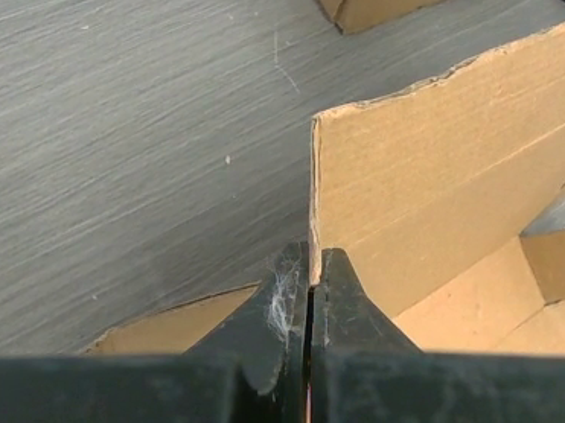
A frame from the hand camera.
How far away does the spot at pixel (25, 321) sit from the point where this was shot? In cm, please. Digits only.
38.3
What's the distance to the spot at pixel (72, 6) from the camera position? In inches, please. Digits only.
17.5
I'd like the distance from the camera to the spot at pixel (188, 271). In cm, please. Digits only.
41.1
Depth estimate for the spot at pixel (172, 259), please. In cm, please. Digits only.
41.1
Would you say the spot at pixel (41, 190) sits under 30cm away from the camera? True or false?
false
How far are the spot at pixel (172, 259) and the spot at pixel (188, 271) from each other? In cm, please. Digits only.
1.3
